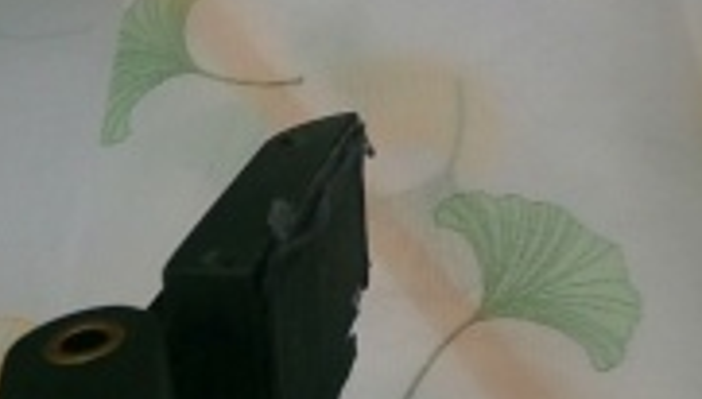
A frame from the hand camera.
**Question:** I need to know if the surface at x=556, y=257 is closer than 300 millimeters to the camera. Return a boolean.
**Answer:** true

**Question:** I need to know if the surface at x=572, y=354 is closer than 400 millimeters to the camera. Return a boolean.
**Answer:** true

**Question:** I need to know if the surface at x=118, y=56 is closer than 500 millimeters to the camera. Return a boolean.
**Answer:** true

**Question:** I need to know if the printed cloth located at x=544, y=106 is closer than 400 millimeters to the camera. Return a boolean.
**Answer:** true

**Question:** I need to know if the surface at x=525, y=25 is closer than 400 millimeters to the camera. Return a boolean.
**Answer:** true

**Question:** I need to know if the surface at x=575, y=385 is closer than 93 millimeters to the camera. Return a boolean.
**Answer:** false

